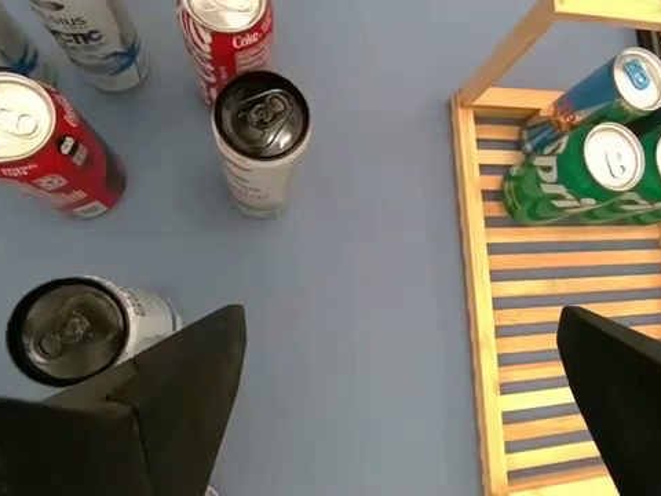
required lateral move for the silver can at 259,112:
Left.
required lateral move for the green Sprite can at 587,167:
Right.
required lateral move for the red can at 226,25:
Left.
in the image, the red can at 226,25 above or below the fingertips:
Above.
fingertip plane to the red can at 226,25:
0.22 meters.
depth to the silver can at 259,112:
0.25 meters.
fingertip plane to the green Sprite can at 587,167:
0.24 meters.
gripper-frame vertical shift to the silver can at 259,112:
0.04 meters up.
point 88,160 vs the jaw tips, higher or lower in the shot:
Higher.
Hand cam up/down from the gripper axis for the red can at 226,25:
Up.
